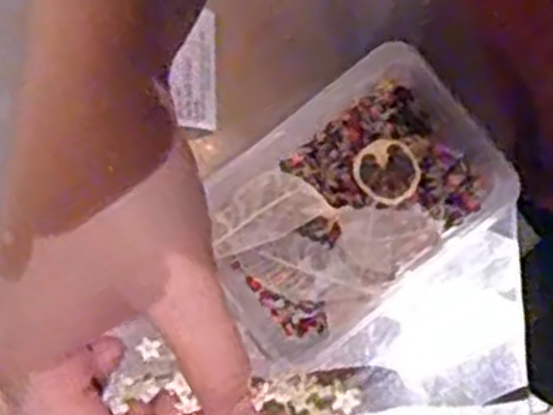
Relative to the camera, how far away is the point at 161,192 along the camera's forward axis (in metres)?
0.258

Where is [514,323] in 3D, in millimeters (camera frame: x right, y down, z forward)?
(145, 71, 566)

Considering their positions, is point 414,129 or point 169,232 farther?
point 414,129

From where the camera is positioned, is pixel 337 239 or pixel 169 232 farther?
pixel 337 239

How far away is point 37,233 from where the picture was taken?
25.4cm

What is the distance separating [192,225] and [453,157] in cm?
33.2

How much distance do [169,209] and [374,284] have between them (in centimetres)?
31.9

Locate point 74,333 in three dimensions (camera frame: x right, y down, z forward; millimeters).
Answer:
(-55, 35, 261)

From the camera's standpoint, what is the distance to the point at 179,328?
26.3 centimetres

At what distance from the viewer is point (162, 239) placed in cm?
25.7

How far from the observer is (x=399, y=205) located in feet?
1.855

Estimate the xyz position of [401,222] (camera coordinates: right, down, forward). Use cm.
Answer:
(7.6, 0.9, 56.6)

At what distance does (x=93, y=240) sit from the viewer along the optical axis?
253mm

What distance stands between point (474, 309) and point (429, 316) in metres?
0.028

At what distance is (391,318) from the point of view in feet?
1.857

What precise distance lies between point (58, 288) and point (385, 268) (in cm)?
33.3

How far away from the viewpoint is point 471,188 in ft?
1.849

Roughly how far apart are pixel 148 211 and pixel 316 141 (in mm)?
323

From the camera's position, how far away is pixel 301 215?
0.561 m

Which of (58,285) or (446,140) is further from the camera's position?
(446,140)

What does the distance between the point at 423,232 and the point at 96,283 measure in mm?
339
